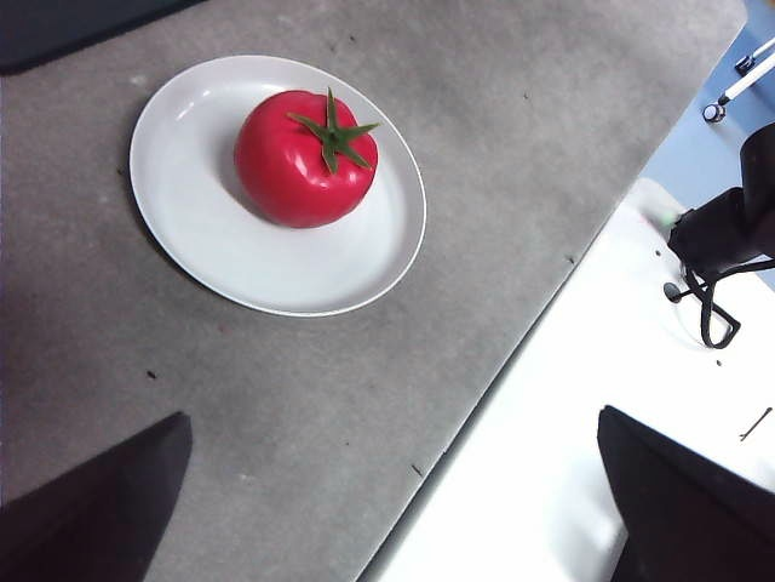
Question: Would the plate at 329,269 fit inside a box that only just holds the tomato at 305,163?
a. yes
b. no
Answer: b

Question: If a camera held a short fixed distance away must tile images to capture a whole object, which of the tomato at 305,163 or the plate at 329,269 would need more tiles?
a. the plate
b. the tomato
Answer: a

